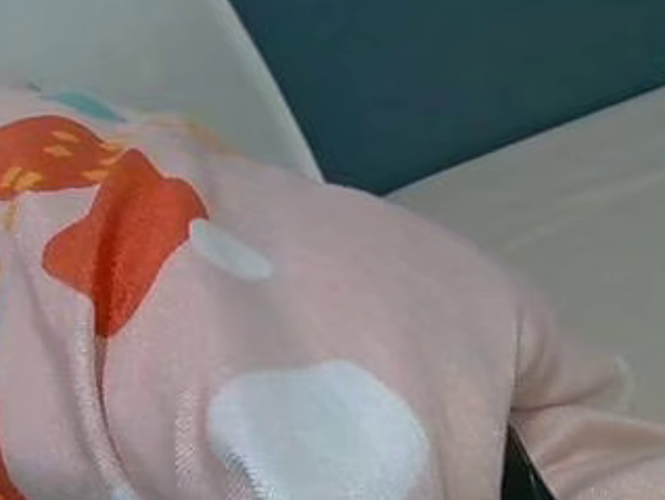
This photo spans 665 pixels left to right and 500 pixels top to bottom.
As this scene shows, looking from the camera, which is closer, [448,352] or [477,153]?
[448,352]

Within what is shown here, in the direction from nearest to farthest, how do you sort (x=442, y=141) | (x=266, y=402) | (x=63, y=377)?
1. (x=266, y=402)
2. (x=63, y=377)
3. (x=442, y=141)

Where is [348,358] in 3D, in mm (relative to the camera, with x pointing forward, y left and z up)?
(74, -1, -9)

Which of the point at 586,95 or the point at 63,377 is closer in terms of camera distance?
the point at 63,377

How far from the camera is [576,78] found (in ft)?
2.85

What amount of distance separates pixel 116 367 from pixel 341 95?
0.78m

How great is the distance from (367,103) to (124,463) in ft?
2.59

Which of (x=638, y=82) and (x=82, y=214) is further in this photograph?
(x=638, y=82)

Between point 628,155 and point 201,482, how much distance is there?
0.84 m

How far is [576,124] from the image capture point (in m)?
0.90

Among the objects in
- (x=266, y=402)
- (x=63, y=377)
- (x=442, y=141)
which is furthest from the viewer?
(x=442, y=141)

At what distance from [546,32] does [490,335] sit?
0.81 meters

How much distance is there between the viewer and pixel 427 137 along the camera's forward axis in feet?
2.87

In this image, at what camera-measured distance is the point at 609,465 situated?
0.354 feet

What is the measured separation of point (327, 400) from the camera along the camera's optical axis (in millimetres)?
69

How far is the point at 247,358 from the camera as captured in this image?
7.3cm

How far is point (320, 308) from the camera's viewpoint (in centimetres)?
8.0

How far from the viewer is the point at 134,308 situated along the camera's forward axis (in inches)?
3.44

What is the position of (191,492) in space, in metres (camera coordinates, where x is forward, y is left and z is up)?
(0.069, 0.012, -0.020)

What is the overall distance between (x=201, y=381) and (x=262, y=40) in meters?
0.77

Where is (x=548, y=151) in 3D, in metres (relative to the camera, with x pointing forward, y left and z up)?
(0.880, -0.223, 0.100)

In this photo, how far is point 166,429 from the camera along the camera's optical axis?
0.240ft
